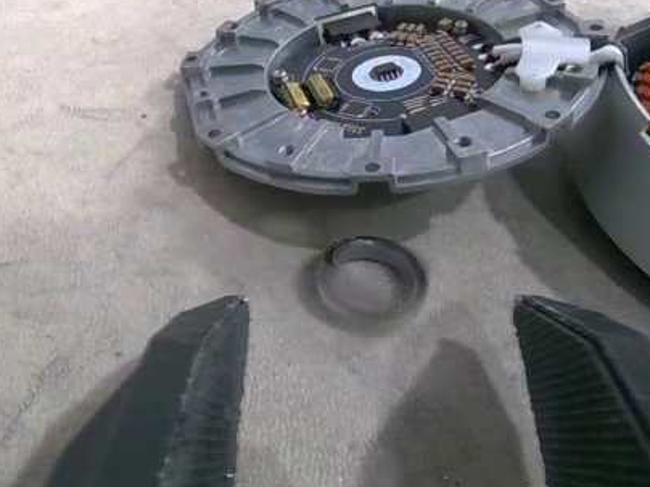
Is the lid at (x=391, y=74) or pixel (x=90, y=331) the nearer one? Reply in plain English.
Pixel (x=90, y=331) is nearer the lens.

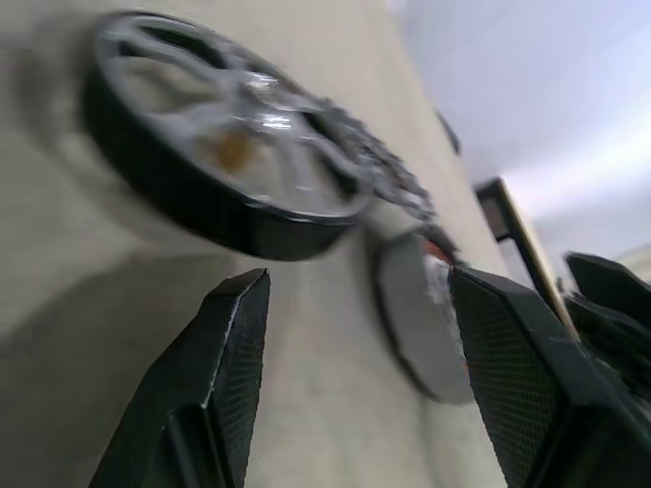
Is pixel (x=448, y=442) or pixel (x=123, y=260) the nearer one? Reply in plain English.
Pixel (x=123, y=260) is nearer the lens.

